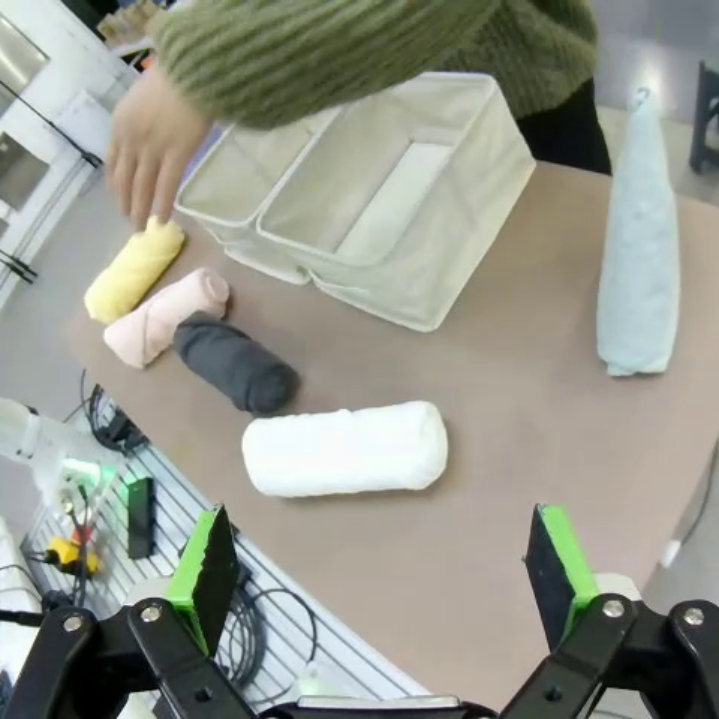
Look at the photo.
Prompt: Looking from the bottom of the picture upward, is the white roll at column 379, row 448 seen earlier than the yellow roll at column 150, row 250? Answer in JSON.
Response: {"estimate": "yes"}

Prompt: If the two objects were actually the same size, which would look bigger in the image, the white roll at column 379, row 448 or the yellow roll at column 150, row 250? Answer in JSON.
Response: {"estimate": "the white roll"}

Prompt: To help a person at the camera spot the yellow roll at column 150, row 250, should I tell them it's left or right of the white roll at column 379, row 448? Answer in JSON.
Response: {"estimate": "left"}

